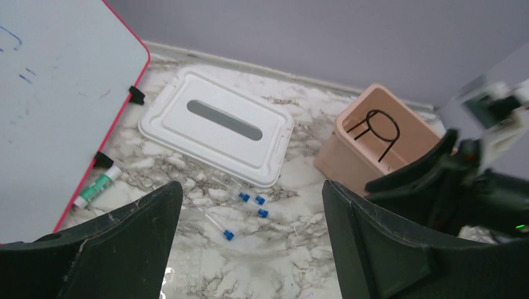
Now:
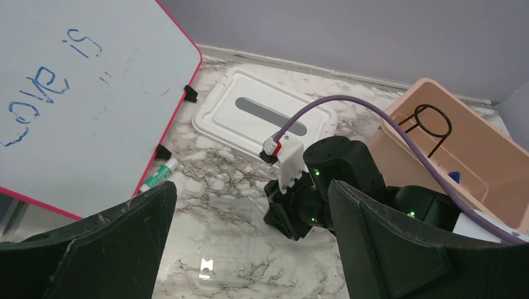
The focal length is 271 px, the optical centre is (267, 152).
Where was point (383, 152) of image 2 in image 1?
[337, 157]
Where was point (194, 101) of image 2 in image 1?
[141, 103]
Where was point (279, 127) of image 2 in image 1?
[233, 131]
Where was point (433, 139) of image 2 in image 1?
[384, 143]
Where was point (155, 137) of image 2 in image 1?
[94, 143]
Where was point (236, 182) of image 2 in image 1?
[188, 191]
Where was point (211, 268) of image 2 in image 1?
hidden
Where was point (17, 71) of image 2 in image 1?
out of view
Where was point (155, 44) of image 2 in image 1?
[93, 39]
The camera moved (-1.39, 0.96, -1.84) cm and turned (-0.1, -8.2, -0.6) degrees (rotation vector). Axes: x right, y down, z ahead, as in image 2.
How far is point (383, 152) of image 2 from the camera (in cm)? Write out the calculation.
In image 1: (337, 157)
Lens distortion: small
With the camera's turn undone = (337, 157) rotated by (0.1, 8.2, 0.6) degrees = (380, 158)
Disparity in y = 158 - 152 = 6 px, too small to triangulate
Depth: about 52.6 cm
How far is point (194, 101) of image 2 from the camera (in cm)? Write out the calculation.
In image 1: (141, 103)
Lens distortion: small
With the camera's turn undone = (141, 103) rotated by (0.1, 8.2, 0.6) degrees = (186, 104)
Disparity in x = 186 - 194 = -8 px, too small to triangulate
Depth: about 58.7 cm
